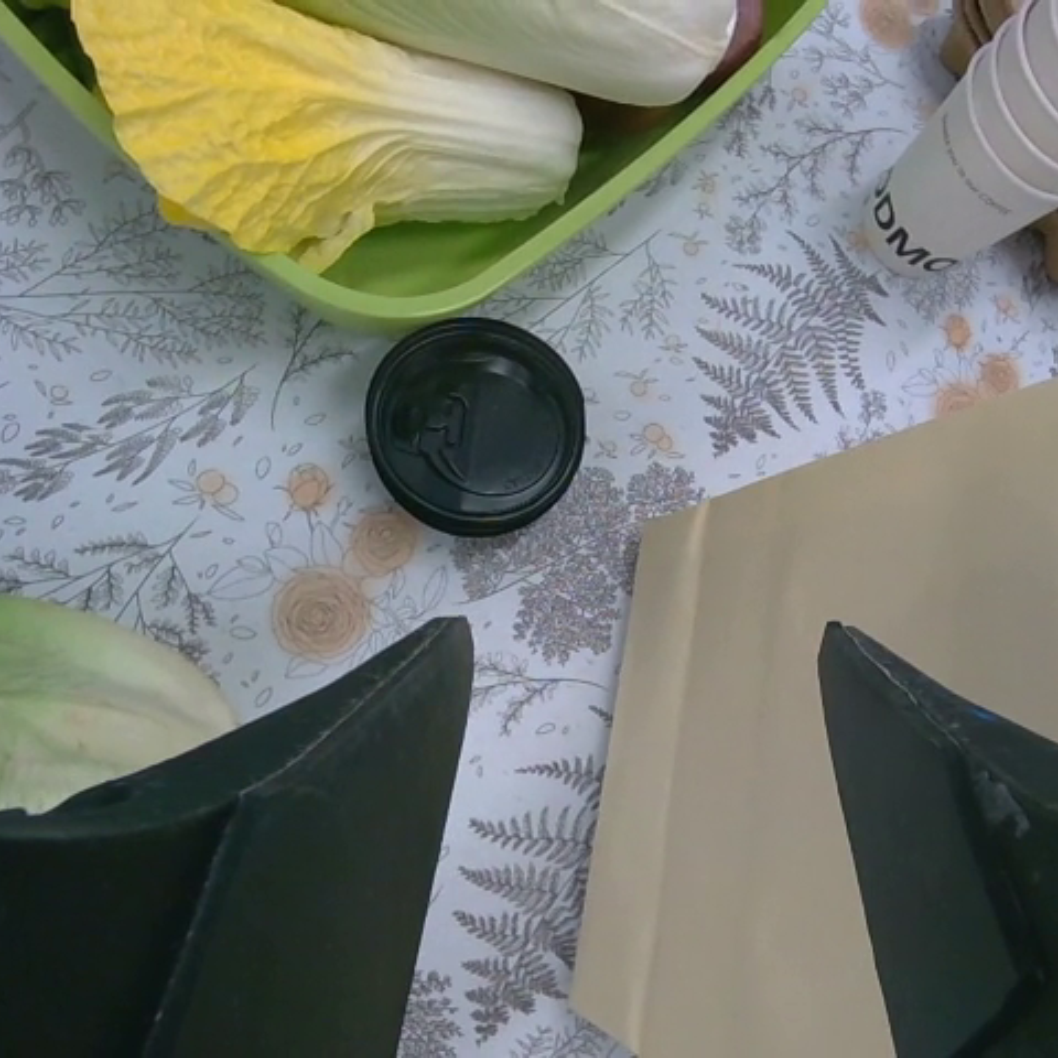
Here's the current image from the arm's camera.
Q: If this photo were cropped to just its right half, would most of the pale cabbage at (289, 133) survive the crop?
A: no
Q: Would the pale cabbage sit on the right once the photo is rotated through 180 degrees?
A: yes
Q: If the photo is cropped starting at the lower edge, would the pale cabbage be removed before the black lid?
A: no
